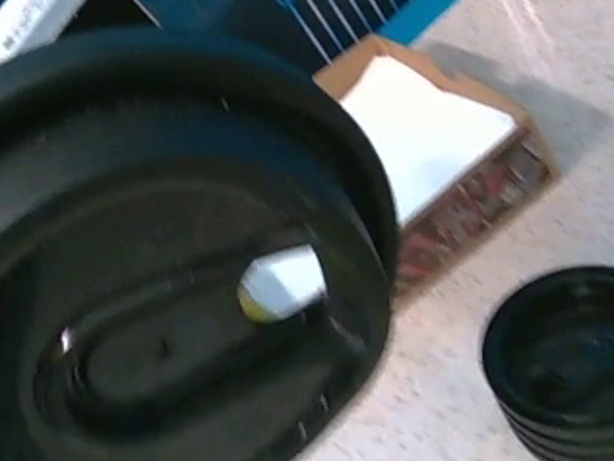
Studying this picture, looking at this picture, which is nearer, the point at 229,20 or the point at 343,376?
the point at 343,376

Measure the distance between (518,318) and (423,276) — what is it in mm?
112

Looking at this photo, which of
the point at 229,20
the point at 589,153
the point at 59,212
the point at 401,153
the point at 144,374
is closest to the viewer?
the point at 59,212

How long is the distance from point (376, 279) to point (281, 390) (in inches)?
1.24

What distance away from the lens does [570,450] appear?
13.54 inches

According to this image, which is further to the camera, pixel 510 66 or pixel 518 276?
pixel 510 66

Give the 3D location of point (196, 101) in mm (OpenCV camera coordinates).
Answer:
(-15, -18, 102)

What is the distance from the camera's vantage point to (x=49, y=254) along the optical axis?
10.0 centimetres

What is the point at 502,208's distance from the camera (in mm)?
494

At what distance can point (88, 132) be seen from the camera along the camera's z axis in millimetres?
94

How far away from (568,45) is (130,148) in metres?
0.558

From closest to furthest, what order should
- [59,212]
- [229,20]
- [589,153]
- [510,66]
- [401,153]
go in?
[59,212]
[589,153]
[401,153]
[510,66]
[229,20]

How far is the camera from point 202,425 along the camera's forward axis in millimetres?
131

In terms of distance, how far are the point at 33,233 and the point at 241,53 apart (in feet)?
0.122

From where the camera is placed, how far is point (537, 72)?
586mm

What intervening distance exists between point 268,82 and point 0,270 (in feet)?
0.143

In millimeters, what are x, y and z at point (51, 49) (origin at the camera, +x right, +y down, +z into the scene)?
(-33, -23, 94)

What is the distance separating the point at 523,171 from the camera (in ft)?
1.596

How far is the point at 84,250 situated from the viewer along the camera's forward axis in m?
0.102

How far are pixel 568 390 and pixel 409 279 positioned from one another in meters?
0.146

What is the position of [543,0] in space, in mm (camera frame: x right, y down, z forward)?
(199, -195, 644)

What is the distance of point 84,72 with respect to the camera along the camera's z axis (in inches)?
3.71

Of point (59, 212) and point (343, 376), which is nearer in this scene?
point (59, 212)
